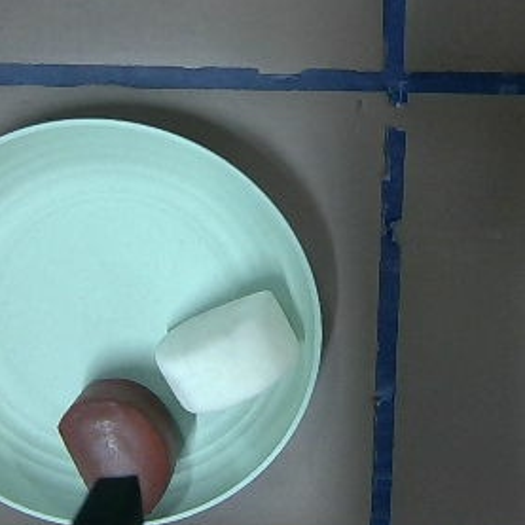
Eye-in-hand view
**To get the white bun at (226, 353) sliding toward the brown bun at (120, 434), which side of it do I hit, right or left, camera view?
A: left
B: right**
B

**If someone looks at a mirrored copy of this photo, which side, right or left, should they search for the brown bun at (120, 434)?
A: right
B: left**
A

